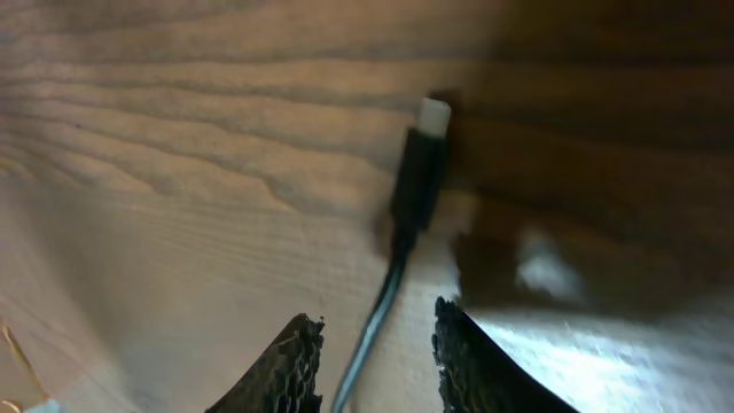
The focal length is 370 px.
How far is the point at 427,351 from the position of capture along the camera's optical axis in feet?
0.373

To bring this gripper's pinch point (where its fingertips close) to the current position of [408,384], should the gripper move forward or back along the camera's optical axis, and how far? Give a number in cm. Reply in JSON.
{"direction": "forward", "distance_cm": 2.9}

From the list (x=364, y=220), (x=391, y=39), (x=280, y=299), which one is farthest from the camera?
(x=280, y=299)

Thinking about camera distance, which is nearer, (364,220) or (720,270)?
(720,270)

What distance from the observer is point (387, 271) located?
111 millimetres

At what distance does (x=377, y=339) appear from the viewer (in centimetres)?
12.4

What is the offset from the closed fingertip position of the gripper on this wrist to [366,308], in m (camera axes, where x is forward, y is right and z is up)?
(0.026, 0.001, 0.001)

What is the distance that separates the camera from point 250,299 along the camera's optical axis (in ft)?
0.523

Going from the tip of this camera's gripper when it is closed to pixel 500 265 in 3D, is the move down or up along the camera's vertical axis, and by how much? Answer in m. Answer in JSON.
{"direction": "up", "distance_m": 0.020}

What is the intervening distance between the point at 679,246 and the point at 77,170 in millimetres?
268

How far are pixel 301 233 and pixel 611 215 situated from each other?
0.088m

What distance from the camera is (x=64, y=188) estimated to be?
23.6 cm

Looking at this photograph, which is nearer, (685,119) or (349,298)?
(685,119)

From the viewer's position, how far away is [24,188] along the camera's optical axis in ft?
0.929

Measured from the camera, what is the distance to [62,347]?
43.7cm

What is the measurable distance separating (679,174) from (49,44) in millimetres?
243

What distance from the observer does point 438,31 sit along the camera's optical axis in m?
0.078

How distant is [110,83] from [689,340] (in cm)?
20.8

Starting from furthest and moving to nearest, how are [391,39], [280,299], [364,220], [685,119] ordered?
[280,299] > [364,220] > [391,39] > [685,119]

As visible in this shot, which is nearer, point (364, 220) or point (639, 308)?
point (639, 308)

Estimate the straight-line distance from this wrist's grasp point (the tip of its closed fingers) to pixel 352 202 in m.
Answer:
0.038

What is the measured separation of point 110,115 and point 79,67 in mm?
26

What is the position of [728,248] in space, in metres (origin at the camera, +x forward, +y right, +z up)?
(0.065, 0.064, -0.008)

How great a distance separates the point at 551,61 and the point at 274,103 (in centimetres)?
7.4

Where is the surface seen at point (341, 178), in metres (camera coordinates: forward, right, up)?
(0.107, -0.006, 0.008)

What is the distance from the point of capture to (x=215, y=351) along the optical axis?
0.658ft

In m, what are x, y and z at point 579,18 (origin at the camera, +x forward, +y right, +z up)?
(0.065, 0.038, 0.033)
